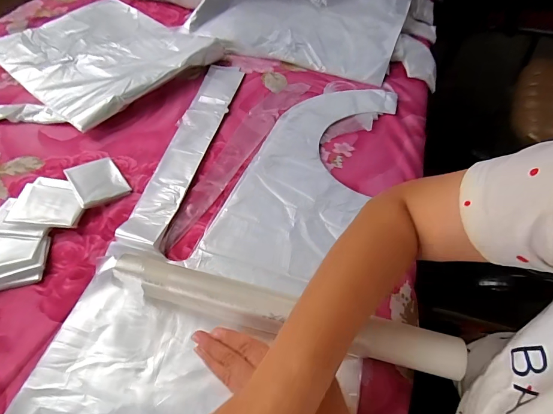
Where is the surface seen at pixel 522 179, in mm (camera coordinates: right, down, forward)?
(168, -19, 231)

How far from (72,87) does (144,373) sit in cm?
50.2

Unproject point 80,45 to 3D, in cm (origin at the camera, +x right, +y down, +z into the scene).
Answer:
(-38.1, -31.5, 65.5)

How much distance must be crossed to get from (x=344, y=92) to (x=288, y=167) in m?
0.220

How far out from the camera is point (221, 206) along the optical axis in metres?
0.459

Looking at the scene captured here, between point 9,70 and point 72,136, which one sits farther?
point 9,70

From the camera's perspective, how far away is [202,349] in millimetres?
316

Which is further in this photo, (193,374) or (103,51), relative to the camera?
(103,51)

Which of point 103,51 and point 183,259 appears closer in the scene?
point 183,259

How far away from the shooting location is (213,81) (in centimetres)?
61.1

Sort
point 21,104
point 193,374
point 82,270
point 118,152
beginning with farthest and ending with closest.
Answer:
1. point 21,104
2. point 118,152
3. point 82,270
4. point 193,374

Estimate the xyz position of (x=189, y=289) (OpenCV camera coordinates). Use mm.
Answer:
(-92, 87, 355)

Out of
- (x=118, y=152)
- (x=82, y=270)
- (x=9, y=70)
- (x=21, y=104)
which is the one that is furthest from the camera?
(x=9, y=70)

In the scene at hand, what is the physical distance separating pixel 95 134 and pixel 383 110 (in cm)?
46.9

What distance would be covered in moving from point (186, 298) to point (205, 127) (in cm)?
29.3

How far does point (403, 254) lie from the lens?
28.0 cm

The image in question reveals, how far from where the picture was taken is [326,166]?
19.78 inches

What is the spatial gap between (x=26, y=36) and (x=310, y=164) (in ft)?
2.155

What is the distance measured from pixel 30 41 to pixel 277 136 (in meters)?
0.563

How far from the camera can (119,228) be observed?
1.376 ft

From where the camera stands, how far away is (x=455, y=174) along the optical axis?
0.295 meters

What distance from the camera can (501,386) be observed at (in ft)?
0.762

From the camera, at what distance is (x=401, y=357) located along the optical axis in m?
0.321
